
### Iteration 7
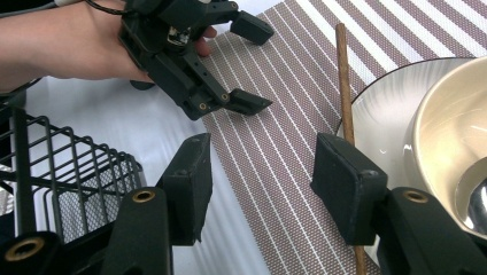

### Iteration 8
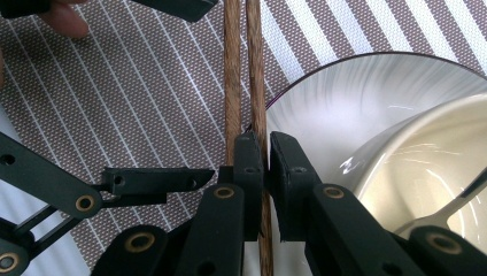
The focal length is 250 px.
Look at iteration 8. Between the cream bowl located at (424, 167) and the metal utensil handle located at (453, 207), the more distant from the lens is the cream bowl.
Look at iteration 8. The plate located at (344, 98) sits 5.4 inches from the camera.
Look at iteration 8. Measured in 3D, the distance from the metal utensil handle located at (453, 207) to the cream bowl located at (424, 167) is 1.6 inches.
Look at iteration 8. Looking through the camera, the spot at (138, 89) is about 5.8 inches away.
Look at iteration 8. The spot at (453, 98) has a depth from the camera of 5.3 inches.
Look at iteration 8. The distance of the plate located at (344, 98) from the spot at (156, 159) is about 4.4 inches.
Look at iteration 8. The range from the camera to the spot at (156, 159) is 5.7 inches.
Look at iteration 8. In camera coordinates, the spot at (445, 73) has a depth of 5.0 inches.
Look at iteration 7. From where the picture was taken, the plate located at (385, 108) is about 8.1 inches away.
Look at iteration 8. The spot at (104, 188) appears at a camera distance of 3.5 inches.
